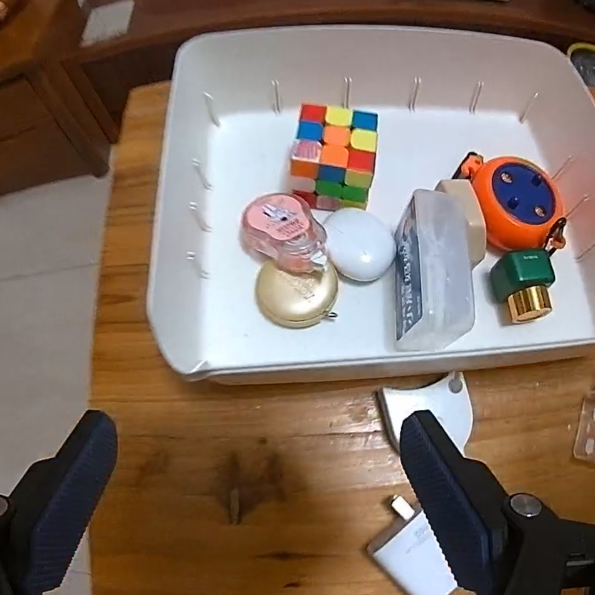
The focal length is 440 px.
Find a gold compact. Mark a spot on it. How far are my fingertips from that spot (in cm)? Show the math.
Where the fingertips would meet: pixel (253, 415), depth ~ 13.1 cm
Gold compact: pixel (290, 298), depth ~ 27.5 cm
Ahead = object depth - fingertip depth = 27.5 - 13.1 = 14.4 cm
Right of the fingertips ~ 2.3 cm
Down from the fingertips ~ -3.6 cm
Straight-line distance = sqrt(ahead**2 + right**2 + down**2) = sqrt(14.4**2 + 2.3**2 + (-3.6)**2) = 15.0 cm
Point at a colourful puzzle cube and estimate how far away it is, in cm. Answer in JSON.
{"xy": [333, 148], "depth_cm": 26.4}
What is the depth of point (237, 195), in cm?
32.3
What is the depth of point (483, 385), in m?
0.26
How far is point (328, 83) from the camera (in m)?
0.32
